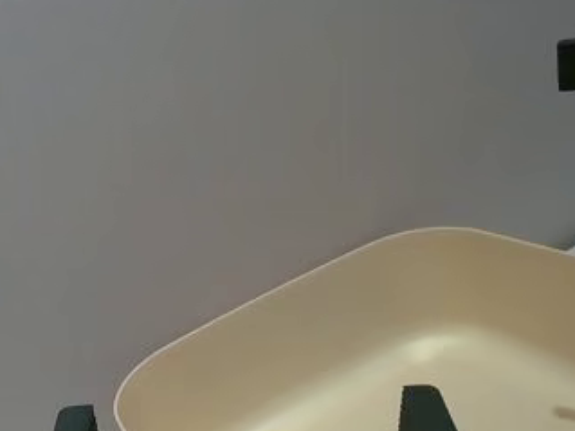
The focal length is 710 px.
- Less than 0.6 metres from the camera: is that where the spot at pixel (238, 17) is?
1) Yes 2) No
- 1) Yes
- If I'm looking through this camera, how far away is the spot at pixel (173, 320)?
1) 1.053 metres 2) 1.700 metres 3) 0.652 metres 4) 0.404 metres
- 4) 0.404 metres
- What distance separates the spot at pixel (541, 150) from the spot at pixel (238, 17)?
1) 0.264 metres 2) 0.455 metres
- 1) 0.264 metres
- Work out how far the spot at pixel (173, 320) is from the spot at pixel (568, 401).
1) 0.225 metres 2) 0.118 metres
- 1) 0.225 metres
- Compared with the spot at pixel (541, 150), is the spot at pixel (161, 31) closer to the camera?
1) Yes 2) No
- 1) Yes
